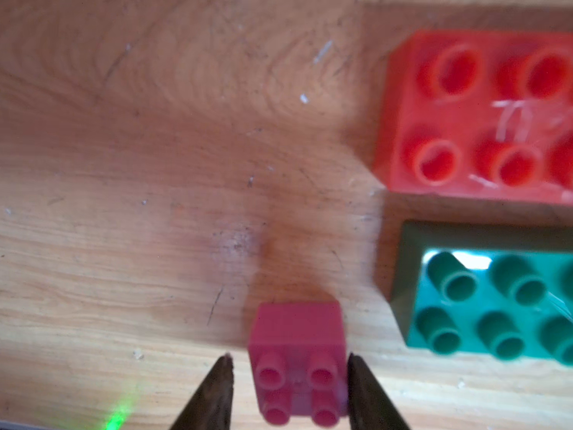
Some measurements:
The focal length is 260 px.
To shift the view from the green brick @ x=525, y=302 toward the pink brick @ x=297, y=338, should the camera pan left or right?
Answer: Left.
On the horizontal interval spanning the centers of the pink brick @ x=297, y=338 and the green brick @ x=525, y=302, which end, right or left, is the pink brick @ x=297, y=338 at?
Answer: Left.
